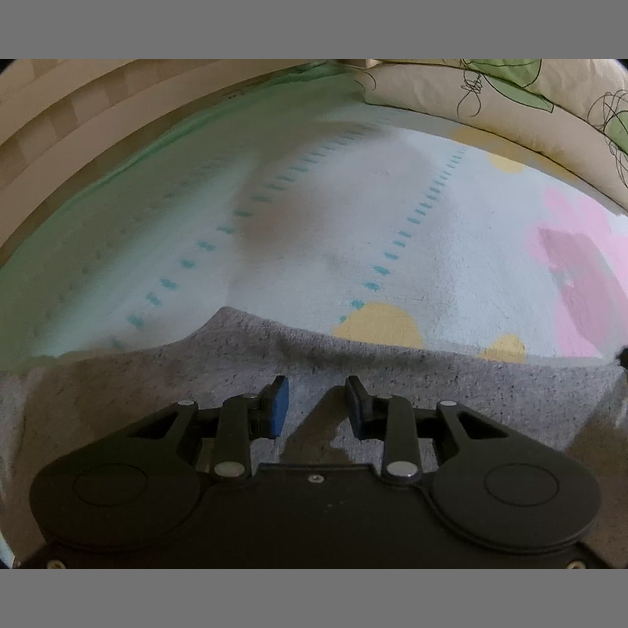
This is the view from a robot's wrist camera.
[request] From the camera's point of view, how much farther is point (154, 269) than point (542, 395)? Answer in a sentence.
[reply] Point (154, 269) is more remote from the camera than point (542, 395) by 10.3 cm.
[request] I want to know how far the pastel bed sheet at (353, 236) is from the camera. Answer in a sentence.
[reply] The depth of the pastel bed sheet at (353, 236) is 25.1 cm.
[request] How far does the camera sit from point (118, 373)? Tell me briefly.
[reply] From the lens, point (118, 373) is about 16.2 cm away.
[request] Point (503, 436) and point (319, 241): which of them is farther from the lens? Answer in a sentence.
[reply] Depth comparison of point (503, 436) and point (319, 241): the farther is point (319, 241).
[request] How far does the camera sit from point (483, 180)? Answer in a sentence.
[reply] The distance between the camera and point (483, 180) comes out to 29.8 cm.
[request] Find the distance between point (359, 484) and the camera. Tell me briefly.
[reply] The camera sees point (359, 484) at a depth of 5.8 cm.
